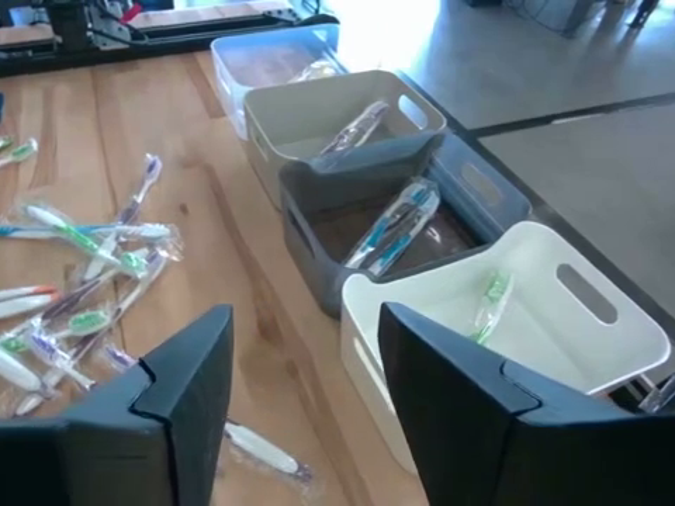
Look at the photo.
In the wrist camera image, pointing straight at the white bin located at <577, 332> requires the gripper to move down.
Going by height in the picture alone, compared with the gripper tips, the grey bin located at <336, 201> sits higher.
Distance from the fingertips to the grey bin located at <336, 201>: 0.387 metres.
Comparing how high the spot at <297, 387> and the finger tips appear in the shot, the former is lower.
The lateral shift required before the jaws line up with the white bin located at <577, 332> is 0.236 metres to the right.
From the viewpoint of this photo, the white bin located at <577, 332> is 0.368 metres away.
